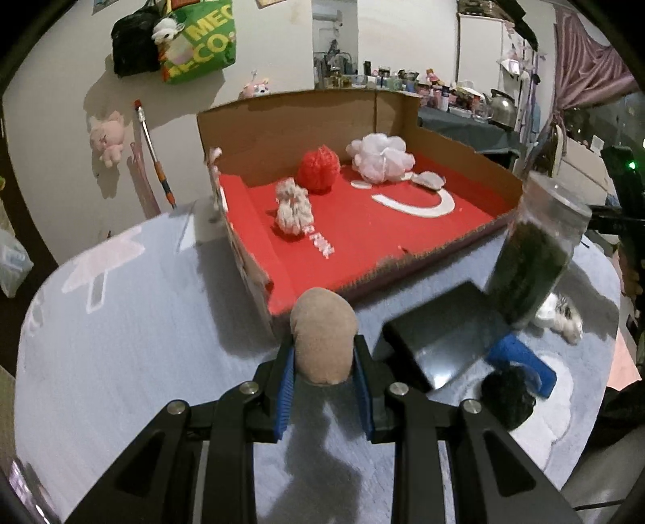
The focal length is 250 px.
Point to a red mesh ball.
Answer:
(319, 169)

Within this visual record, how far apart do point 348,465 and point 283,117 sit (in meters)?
0.389

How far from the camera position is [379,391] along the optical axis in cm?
7.6

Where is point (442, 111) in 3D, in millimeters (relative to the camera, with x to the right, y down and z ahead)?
(669, -940, 1029)

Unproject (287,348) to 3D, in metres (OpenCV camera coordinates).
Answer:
(-0.015, 0.029, 0.101)

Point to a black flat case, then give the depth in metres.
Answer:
(444, 339), 0.104 metres

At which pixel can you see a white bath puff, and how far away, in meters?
(381, 157), 0.320 meters

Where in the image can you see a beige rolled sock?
(323, 337)

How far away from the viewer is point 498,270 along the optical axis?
15.8 cm

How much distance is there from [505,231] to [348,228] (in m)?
0.226

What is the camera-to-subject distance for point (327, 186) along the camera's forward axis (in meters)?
0.315

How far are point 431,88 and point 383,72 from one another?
1.748 ft

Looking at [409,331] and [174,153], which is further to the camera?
[174,153]

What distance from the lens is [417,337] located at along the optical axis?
10.5cm

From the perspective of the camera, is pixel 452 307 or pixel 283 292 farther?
pixel 283 292

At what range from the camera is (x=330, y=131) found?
340 millimetres

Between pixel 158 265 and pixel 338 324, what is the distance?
0.230 m

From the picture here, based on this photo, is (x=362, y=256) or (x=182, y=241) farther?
(x=182, y=241)

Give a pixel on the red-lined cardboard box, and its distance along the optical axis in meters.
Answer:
(363, 242), 0.244 meters

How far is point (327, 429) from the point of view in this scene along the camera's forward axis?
13.1 cm

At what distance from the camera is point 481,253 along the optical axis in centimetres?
23.8

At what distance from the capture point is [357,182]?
34.4 cm
